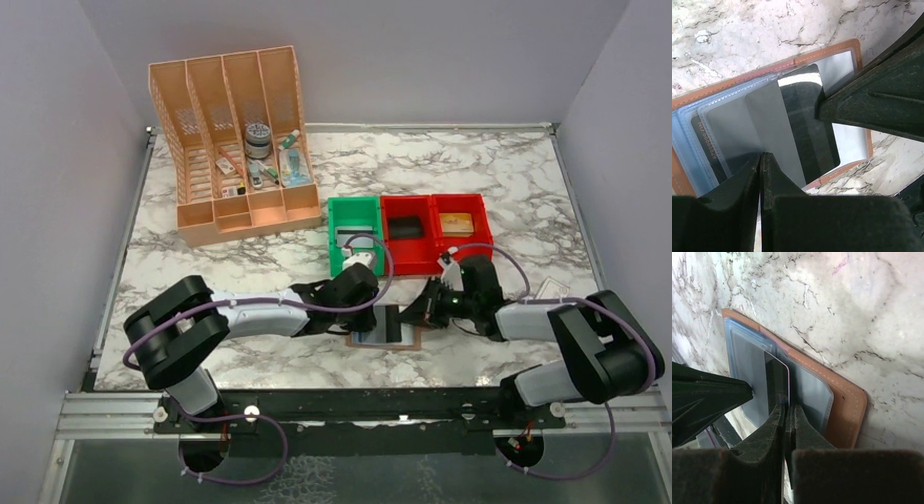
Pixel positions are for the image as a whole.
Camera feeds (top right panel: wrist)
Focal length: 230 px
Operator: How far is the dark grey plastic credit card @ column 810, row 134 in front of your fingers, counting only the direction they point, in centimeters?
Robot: 2.3
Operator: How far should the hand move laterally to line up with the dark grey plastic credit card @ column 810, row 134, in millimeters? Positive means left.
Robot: -35
